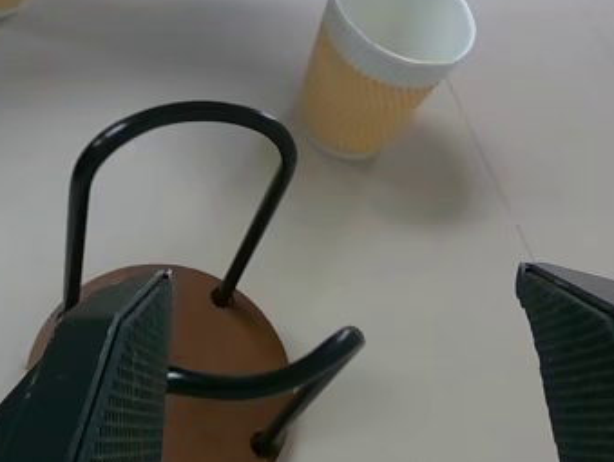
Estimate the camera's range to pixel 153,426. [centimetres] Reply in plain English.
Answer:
Measured from the camera, pixel 153,426 is 8.9 cm away.
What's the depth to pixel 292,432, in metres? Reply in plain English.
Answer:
Pixel 292,432 lies at roughly 0.289 m from the camera.
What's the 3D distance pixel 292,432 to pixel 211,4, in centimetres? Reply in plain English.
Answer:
The actual distance between pixel 292,432 and pixel 211,4 is close to 24.8 cm.
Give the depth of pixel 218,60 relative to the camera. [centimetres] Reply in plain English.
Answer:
Seen from the camera, pixel 218,60 lies at a depth of 38.8 cm.
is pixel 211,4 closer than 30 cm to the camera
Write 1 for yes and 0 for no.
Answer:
0
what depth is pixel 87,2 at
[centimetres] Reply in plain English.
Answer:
Pixel 87,2 sits 37.8 cm from the camera.
